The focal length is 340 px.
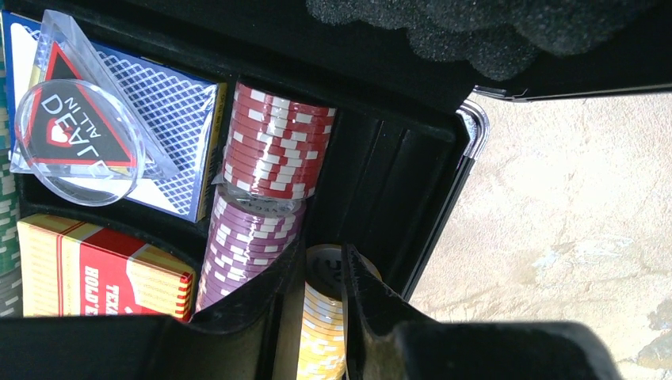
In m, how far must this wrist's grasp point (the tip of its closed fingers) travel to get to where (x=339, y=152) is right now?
0.043

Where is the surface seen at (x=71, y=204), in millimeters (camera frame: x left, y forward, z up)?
(143, 179, -6)

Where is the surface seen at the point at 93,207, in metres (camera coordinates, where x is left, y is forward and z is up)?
(0.133, 0.181, -0.008)

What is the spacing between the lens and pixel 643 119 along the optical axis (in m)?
0.145

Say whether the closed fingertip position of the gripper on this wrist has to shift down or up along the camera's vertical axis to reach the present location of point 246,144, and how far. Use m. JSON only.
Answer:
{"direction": "up", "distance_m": 0.042}

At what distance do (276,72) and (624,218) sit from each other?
172 millimetres

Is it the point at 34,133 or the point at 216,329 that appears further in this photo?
the point at 34,133

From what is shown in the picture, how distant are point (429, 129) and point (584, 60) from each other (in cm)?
5.2

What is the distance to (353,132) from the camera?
14.8cm

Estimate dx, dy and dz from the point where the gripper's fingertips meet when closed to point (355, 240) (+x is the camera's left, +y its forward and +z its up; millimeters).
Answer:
(-15, 20, 1)

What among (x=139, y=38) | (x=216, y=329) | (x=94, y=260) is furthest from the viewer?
(x=94, y=260)

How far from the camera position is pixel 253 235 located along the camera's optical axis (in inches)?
5.42

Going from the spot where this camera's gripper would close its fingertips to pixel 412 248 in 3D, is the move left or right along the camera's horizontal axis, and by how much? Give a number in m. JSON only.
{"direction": "right", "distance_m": 0.039}

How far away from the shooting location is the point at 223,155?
0.484 feet

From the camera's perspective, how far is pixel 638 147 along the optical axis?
14.9cm

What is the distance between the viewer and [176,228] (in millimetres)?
178

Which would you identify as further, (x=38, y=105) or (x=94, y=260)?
(x=94, y=260)

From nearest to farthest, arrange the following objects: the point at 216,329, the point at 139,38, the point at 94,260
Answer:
the point at 216,329
the point at 139,38
the point at 94,260

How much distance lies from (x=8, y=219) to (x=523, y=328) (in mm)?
232

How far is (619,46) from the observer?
67 millimetres

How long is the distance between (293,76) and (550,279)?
0.164 metres

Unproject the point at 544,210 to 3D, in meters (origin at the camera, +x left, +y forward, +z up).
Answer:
(-0.099, 0.165, -0.008)

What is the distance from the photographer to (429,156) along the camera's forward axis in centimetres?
14.2

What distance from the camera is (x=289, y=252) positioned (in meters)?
0.126

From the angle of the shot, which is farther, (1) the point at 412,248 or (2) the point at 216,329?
(1) the point at 412,248

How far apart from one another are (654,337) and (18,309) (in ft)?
1.156

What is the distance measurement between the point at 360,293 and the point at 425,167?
0.074m
